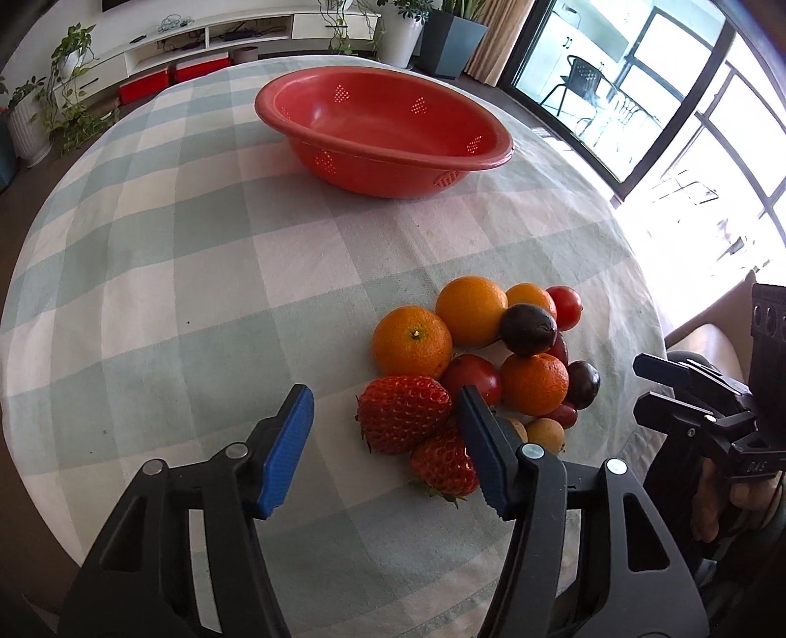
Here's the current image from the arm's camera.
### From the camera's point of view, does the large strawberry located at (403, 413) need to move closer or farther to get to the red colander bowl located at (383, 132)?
farther

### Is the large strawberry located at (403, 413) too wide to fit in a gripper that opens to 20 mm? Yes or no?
yes

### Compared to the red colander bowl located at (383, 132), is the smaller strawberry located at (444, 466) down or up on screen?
down

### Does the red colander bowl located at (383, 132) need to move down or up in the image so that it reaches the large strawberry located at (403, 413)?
down

